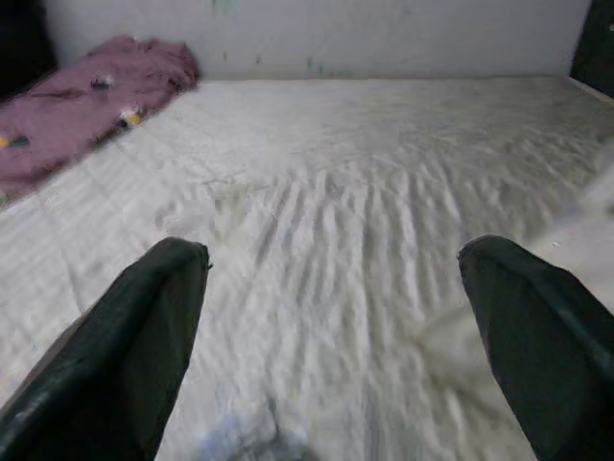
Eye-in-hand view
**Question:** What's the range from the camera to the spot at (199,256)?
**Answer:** 98 mm

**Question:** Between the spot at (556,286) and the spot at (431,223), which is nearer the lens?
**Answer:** the spot at (556,286)

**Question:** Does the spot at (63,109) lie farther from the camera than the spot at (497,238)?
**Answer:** yes

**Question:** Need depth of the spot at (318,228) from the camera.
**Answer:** 579 mm

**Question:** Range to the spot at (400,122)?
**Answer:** 942 mm

